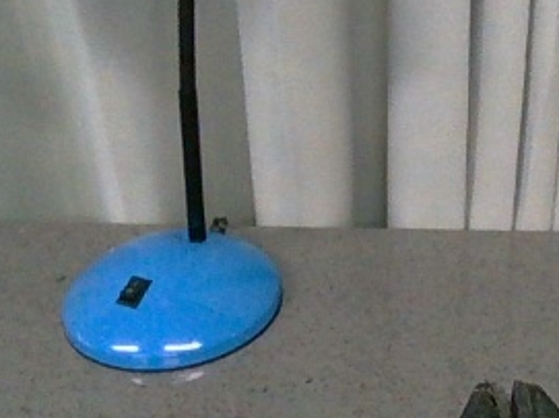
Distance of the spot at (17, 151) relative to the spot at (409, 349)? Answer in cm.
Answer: 37
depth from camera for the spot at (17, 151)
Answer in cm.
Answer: 69
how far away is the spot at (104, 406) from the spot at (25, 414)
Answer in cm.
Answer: 4
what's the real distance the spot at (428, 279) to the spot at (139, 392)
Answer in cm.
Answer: 21
